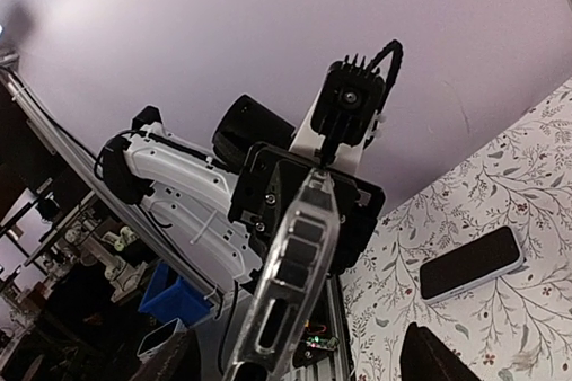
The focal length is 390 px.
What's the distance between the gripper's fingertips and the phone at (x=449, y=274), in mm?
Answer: About 448 millimetres.
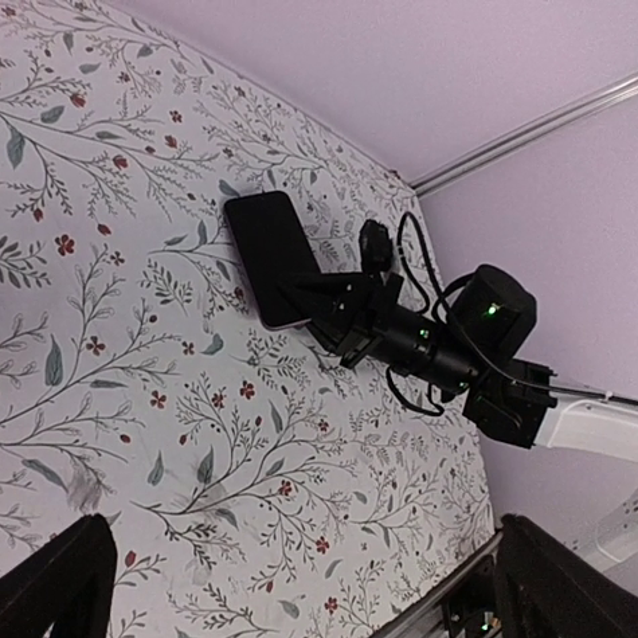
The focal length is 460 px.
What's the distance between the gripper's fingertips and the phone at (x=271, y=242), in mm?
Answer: About 378 millimetres.
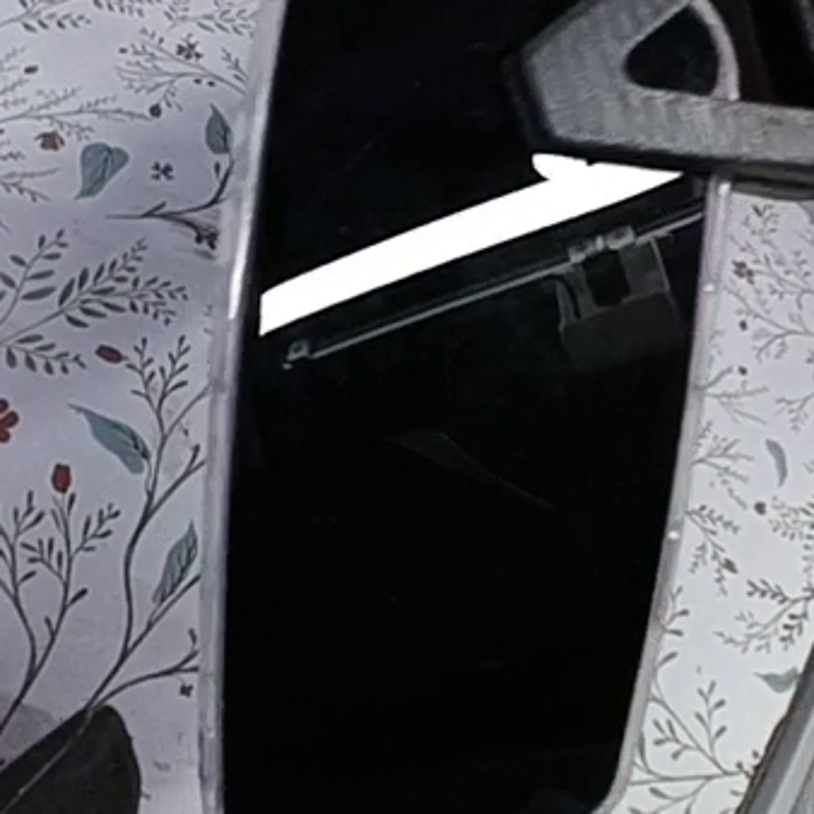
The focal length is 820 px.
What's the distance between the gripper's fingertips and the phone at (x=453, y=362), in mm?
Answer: About 55 millimetres.
